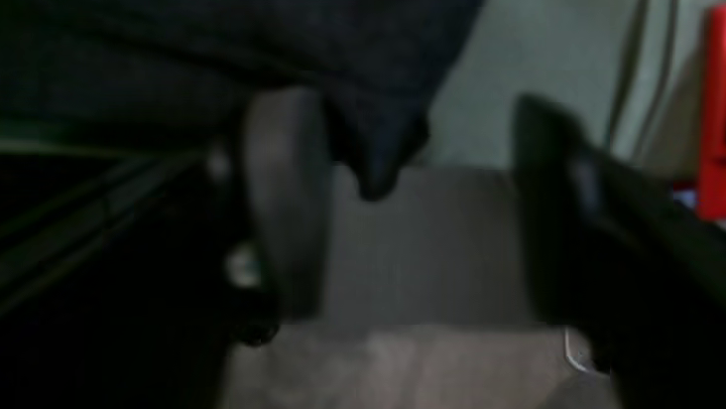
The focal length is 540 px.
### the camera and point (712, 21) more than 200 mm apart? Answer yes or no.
no

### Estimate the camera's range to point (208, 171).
86 mm

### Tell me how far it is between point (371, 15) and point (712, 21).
84 mm

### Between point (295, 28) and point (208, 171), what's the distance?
48 mm

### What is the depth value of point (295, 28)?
119 mm

